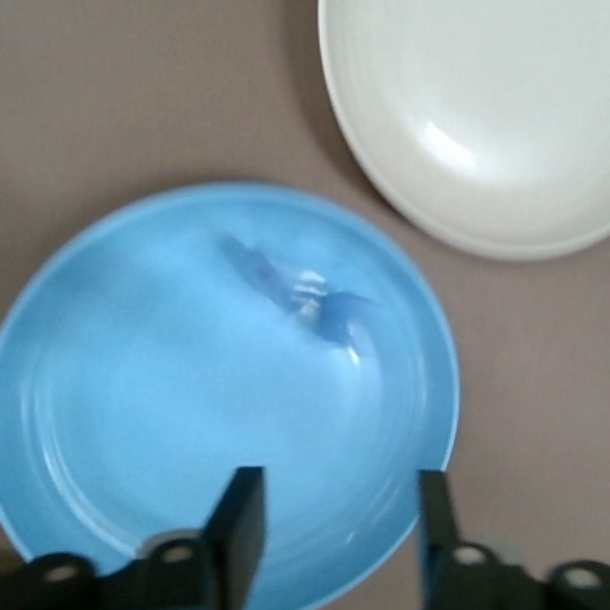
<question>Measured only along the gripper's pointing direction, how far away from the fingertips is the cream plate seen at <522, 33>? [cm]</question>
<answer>Approximately 15.0cm</answer>
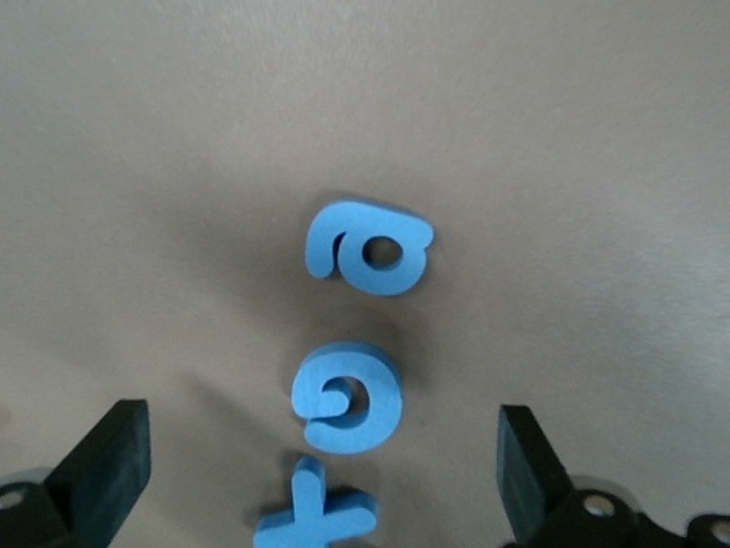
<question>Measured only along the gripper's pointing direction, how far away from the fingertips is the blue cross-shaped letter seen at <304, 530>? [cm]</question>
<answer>Approximately 1.0cm</answer>
